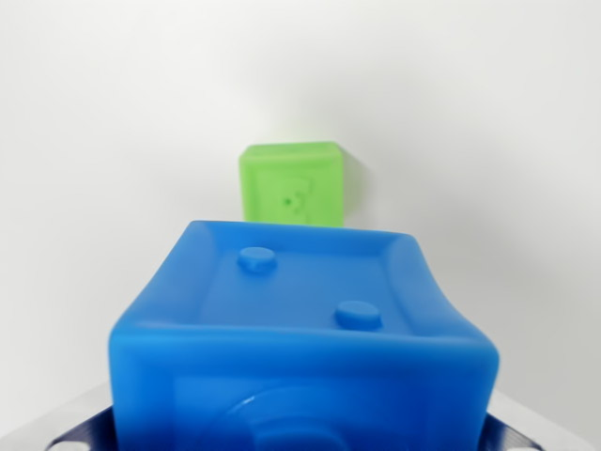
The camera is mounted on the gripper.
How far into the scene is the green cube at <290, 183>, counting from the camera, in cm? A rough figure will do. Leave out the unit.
25
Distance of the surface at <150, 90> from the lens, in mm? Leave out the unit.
287
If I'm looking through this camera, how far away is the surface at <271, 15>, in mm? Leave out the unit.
276
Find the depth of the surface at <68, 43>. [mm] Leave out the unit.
280
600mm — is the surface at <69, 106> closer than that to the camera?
yep
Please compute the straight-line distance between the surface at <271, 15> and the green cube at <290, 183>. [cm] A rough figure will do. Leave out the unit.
10
